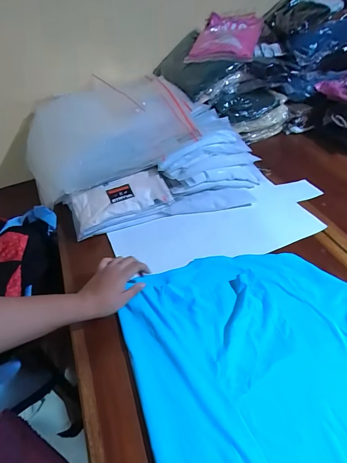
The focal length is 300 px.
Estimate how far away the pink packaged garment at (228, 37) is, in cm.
91.7
